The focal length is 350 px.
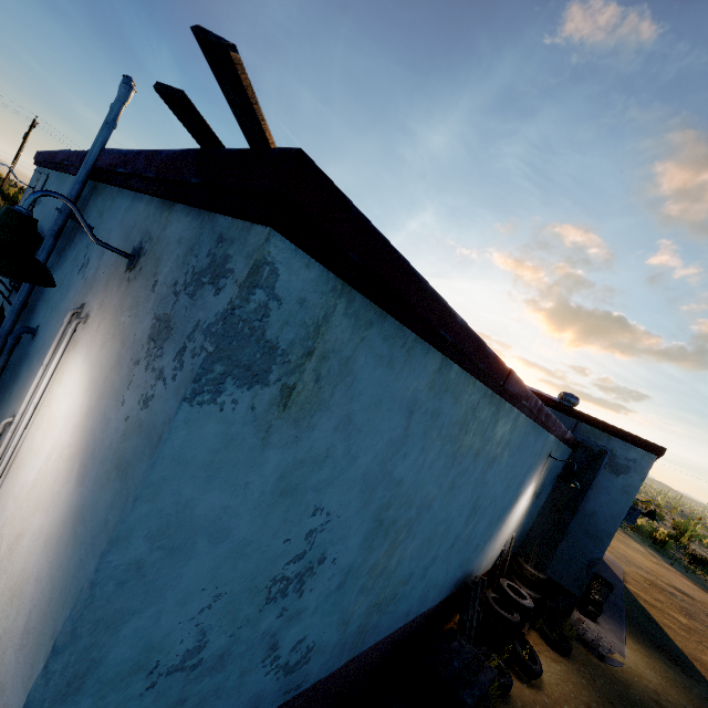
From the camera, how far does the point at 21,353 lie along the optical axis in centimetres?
308

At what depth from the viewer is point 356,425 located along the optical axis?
2182 mm

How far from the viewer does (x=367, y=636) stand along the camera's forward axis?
3805 millimetres

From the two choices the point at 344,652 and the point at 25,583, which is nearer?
the point at 25,583

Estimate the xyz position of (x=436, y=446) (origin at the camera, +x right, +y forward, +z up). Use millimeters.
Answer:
(735, 3156, -824)

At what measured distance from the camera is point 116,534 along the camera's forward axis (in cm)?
135

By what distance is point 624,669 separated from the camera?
8.23m

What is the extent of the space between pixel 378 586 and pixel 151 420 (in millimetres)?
3066

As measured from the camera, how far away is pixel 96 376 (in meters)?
1.90

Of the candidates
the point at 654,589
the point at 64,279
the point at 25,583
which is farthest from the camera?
the point at 654,589

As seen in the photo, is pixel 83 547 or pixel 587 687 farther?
pixel 587 687

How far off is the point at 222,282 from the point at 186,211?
71 centimetres

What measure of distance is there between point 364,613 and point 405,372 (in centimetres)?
269

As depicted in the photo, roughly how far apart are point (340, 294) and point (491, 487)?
4.54 meters

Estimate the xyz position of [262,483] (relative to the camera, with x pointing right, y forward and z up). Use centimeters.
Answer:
(-46, 180, -66)

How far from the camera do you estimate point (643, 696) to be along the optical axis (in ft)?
24.8

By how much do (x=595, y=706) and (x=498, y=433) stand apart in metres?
6.29

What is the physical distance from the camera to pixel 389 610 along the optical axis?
399cm

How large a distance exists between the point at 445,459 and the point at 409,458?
2.36 ft

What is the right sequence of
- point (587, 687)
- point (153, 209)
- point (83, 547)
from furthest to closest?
point (587, 687), point (153, 209), point (83, 547)

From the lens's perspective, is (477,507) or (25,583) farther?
(477,507)

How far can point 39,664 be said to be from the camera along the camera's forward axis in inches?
54.7

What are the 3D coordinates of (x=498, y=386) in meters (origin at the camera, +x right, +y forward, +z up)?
(1.44, 3.52, -0.32)
